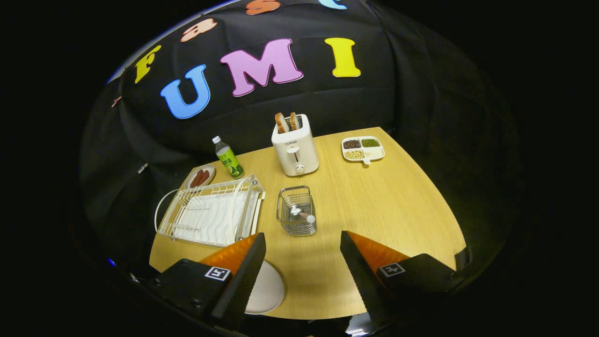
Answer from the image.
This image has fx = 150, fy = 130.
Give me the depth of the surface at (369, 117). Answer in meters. 0.743
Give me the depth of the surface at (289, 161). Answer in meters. 0.461
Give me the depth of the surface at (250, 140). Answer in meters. 0.784
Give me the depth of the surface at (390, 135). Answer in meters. 0.839
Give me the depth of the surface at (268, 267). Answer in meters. 0.262
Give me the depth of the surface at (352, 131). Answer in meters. 0.660
